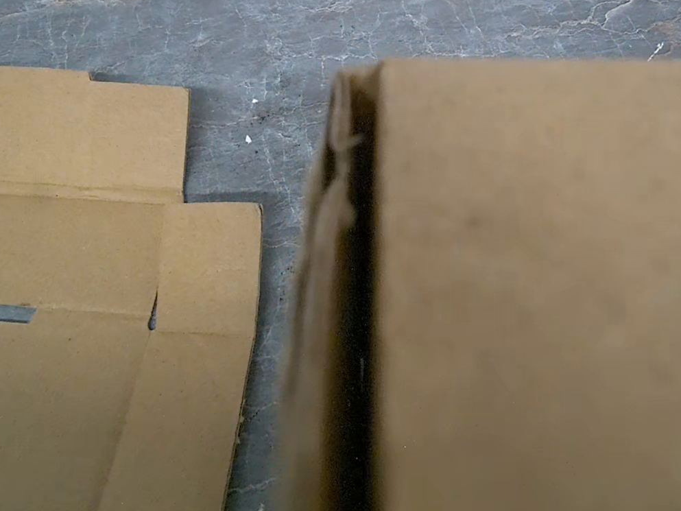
Measured in 3D, the distance from the spot at (305,89) to the spot at (223,17) is 8.0 cm.
The z-distance from the camera to the spot at (51,433) is 18.7 cm.
Of the spot at (59,433) and the spot at (223,17), the one in front from the camera's view is the spot at (59,433).
